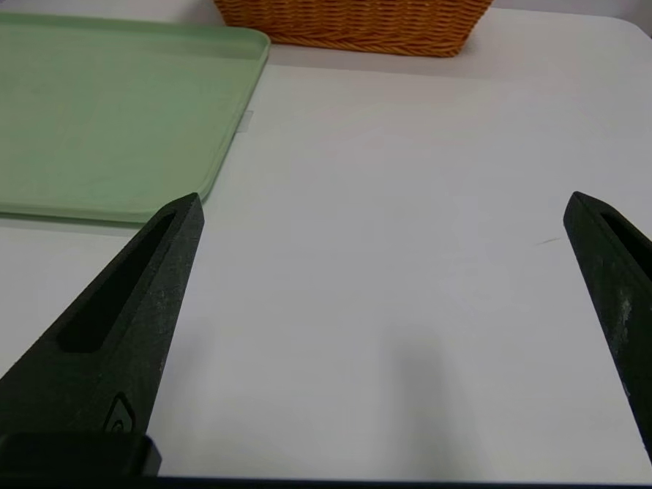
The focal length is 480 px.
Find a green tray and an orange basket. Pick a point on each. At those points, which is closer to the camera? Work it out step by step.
Green tray: pixel (49, 116), depth: about 33.9 cm
Orange basket: pixel (404, 8), depth: about 40.7 cm
Compare the depths: 33.9 < 40.7
Closer: green tray
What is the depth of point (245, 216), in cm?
27.5
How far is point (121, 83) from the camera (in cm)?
38.1
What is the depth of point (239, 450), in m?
0.179
